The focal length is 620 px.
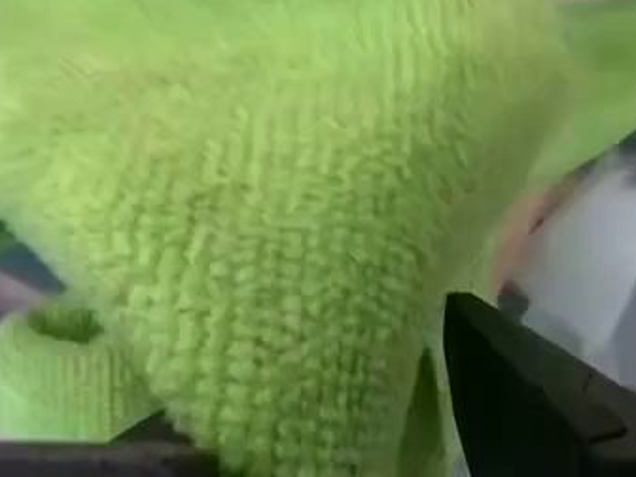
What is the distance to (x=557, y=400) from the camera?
2.61 inches

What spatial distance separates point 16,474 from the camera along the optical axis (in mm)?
35

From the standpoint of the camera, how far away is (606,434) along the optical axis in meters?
0.059

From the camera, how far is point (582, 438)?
0.060 meters

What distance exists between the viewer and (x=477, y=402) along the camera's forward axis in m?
0.087

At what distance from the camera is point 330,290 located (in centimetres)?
7.9

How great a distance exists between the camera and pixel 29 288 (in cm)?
27.2

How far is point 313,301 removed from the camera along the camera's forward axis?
7.8 centimetres

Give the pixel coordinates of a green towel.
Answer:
[237, 156]

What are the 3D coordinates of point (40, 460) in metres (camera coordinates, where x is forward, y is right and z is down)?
(0.035, -0.016, 0.012)
